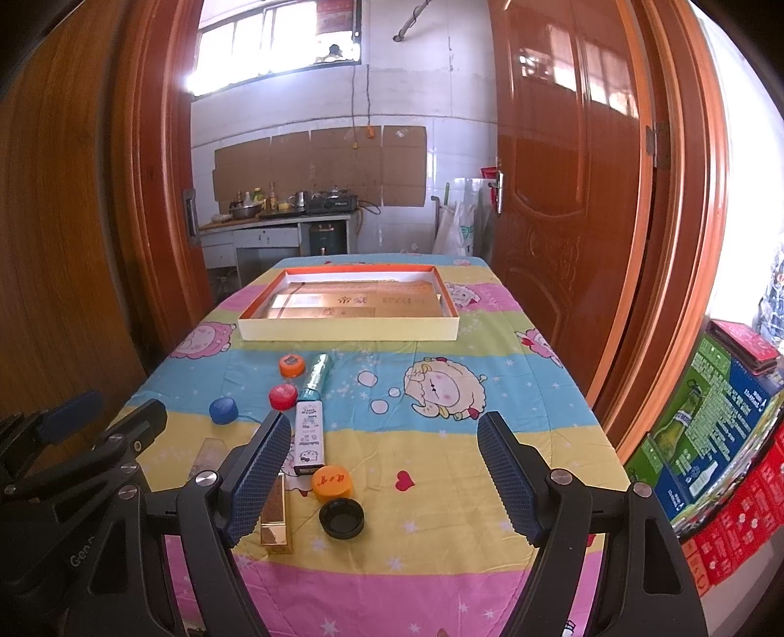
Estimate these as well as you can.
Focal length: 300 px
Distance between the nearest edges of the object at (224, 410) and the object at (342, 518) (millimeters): 136
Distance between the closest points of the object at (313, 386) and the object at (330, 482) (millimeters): 85
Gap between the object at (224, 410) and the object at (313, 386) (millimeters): 65
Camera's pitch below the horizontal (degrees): 27
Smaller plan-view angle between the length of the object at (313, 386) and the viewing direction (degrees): 2
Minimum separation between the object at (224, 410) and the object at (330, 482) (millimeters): 112
